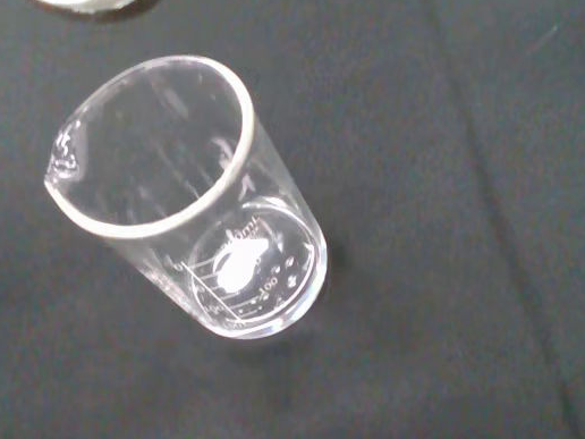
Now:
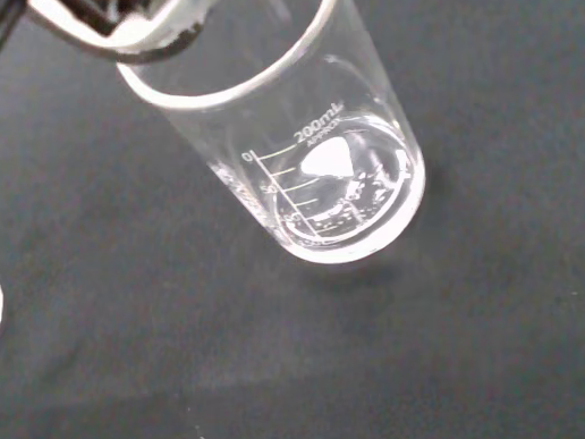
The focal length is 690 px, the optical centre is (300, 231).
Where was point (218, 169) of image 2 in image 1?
[147, 273]
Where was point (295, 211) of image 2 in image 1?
[219, 303]
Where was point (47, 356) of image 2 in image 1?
out of view
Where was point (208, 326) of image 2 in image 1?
[137, 407]
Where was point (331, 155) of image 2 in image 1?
[250, 255]
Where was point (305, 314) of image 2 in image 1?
[231, 389]
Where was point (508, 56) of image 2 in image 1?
[388, 141]
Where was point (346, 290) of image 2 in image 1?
[266, 364]
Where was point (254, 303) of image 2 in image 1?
[181, 381]
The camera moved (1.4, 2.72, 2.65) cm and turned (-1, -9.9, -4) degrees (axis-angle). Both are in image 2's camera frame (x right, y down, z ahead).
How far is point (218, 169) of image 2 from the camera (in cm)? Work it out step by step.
Match in image 1: (147, 273)
Lens distortion: small
Corrected for the turn = (147, 273) rotated by (1, 9.9, 4) degrees = (267, 254)
Shift in y = 254 - 169 = 85 px
Pixels from centre = 254 - 231 = 23 px
Depth = (focal length * move down - pixels from centre * move ahead) / shift = (690 * 2.72 - 23 * 2.65) / 85 = (1876.8 - 60.95) / 85 = 1815.85 / 85 = 21.4 cm
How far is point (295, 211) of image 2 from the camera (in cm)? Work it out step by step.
Match in image 1: (219, 303)
Lens distortion: small
Corrected for the turn = (219, 303) rotated by (1, 9.9, 4) degrees = (334, 289)
Shift in y = 289 - 211 = 78 px
Pixels from centre = 289 - 231 = 58 px
Depth = (focal length * move down - pixels from centre * move ahead) / shift = (690 * 2.72 - 58 * 2.65) / 78 = (1876.8 - 153.7) / 78 = 1723.1 / 78 = 22.1 cm
